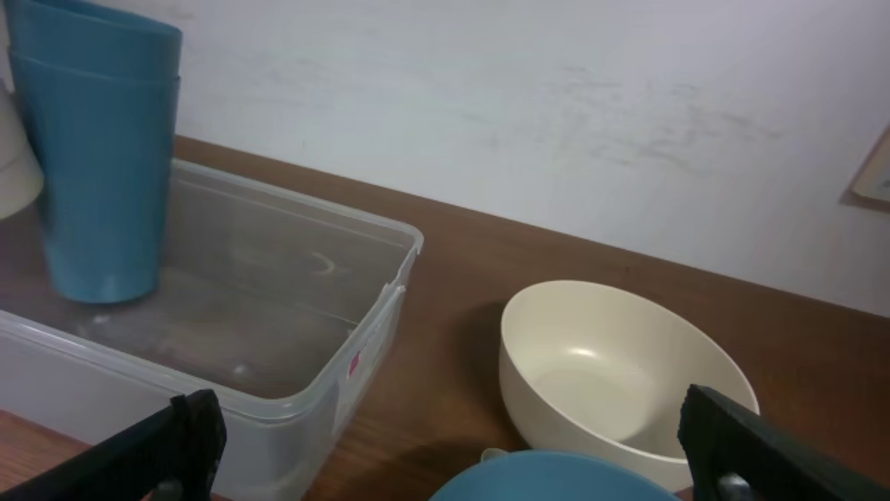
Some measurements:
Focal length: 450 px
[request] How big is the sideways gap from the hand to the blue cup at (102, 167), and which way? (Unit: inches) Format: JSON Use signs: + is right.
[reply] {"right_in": -8.5}
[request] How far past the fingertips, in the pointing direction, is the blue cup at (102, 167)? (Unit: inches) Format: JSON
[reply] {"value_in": 8.0}
